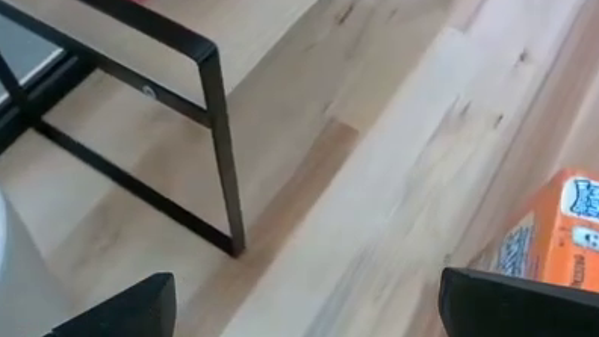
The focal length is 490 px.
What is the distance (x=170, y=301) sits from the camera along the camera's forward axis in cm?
10.1

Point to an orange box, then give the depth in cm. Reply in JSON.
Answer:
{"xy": [583, 239], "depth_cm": 20.5}

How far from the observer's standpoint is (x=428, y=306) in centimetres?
31.5

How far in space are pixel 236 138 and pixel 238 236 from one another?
0.333ft

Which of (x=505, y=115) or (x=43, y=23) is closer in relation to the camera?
(x=43, y=23)

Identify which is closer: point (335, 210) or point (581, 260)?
point (581, 260)

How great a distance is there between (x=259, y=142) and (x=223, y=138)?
0.514ft

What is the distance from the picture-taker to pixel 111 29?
23.1cm

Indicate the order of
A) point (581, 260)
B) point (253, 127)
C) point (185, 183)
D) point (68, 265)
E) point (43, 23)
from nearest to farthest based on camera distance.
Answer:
point (581, 260) → point (43, 23) → point (68, 265) → point (185, 183) → point (253, 127)

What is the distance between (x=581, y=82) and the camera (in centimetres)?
42.8

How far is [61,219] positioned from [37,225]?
0.018 meters

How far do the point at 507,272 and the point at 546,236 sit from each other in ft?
0.119

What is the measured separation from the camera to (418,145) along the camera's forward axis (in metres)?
0.385

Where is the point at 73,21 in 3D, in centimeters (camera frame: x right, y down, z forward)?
(-10.9, -7.1, 23.4)

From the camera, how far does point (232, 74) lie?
0.218 meters

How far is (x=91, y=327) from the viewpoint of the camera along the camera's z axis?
0.240ft

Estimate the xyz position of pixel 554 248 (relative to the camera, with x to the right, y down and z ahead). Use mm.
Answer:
(103, 33, 205)

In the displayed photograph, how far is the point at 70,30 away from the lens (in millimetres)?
231
